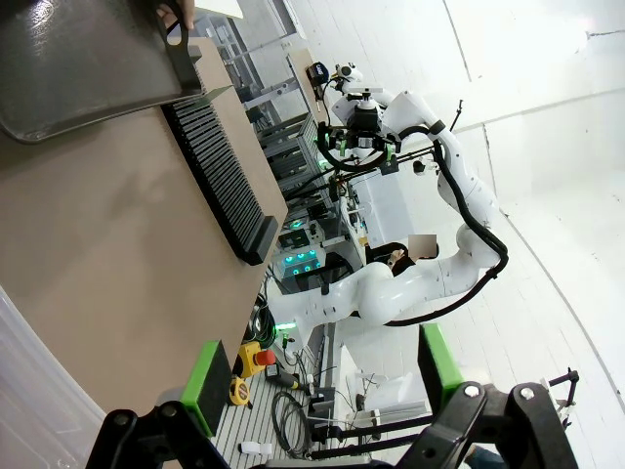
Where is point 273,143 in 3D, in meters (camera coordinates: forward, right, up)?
(2.688, -0.297, 0.754)

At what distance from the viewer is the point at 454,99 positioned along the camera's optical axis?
3797 mm

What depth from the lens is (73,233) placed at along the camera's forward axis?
0.346 meters

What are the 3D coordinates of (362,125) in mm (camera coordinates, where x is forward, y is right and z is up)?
(778, 116, 261)

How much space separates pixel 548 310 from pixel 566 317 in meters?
0.216

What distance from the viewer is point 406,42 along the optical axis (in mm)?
3503

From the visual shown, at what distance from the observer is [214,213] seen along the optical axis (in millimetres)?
683

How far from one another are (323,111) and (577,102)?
3.619 metres

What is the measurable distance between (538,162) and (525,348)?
2673 mm

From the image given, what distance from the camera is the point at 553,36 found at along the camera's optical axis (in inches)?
122.58

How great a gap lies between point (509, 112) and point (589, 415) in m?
3.520

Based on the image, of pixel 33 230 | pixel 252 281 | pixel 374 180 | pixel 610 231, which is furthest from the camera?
pixel 610 231

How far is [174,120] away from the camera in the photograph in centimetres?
59.7

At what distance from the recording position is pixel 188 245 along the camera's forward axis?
575 millimetres

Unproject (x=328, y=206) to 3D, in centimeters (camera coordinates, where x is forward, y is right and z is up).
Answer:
(271.3, 12.8, 25.4)

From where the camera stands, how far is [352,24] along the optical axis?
345.1 cm

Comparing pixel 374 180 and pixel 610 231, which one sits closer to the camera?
pixel 374 180

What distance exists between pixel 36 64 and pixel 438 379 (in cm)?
43.3

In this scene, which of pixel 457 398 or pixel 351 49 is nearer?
pixel 457 398

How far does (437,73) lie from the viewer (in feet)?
12.011

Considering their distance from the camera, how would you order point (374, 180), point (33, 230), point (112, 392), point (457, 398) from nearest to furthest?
point (457, 398), point (33, 230), point (112, 392), point (374, 180)

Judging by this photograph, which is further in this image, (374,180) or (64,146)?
(374,180)

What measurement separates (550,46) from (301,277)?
4079 mm
